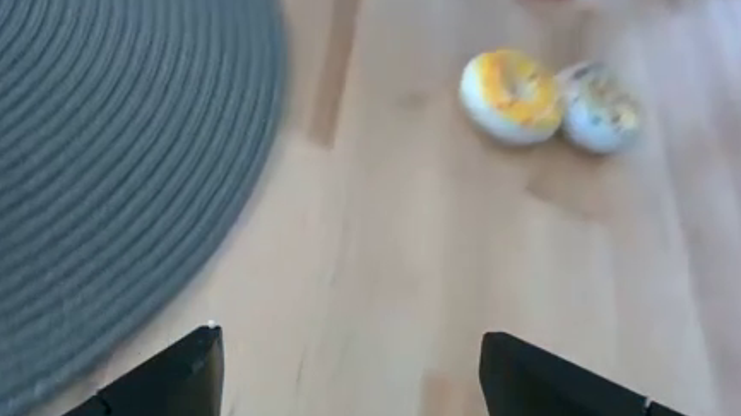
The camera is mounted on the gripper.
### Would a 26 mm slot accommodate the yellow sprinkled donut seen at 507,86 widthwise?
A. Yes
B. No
B

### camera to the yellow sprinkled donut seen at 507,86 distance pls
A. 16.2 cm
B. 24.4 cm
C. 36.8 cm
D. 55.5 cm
B

